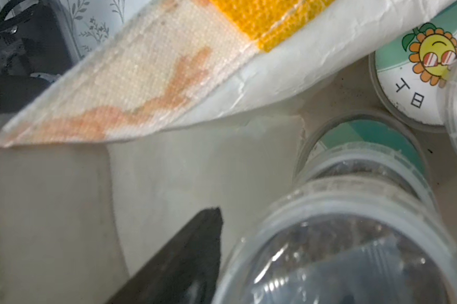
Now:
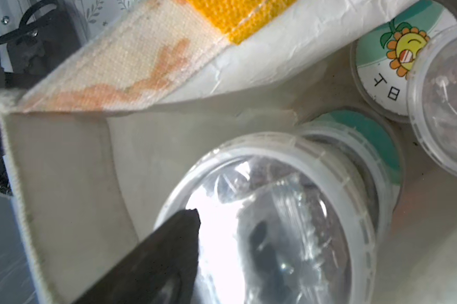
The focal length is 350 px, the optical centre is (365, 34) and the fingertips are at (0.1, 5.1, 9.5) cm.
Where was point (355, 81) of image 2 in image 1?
[374, 86]
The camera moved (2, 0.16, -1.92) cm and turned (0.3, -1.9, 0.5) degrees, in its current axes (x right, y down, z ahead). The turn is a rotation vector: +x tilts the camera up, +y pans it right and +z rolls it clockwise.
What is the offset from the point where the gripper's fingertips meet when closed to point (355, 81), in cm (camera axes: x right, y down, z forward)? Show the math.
Same point in image 1: (374, 86)
Lens distortion: small
With the camera's turn undone = (374, 86) rotated by (-0.3, 1.9, -0.5) degrees = (386, 88)
Shift in x = 386 − 355 = 31 px
Pixels from centre = 386 − 365 = 21 px
Depth = (focal length × move right − pixels from centre × move ahead) ÷ shift = (350 × 2 − 21 × (-1.92)) ÷ 31 = (700 − (-40.32)) ÷ 31 = 740.32 ÷ 31 = 23.9 cm
Right of the camera ≈ -0.7 cm
Down from the camera ≈ 3.0 cm
Offset = (right, down, depth) − fingertips = (-0.7, 3.0, 23.9) − (0.1, 5.1, 9.5) = (-0.8, -2.1, 14.4) cm
Between the fingers? no
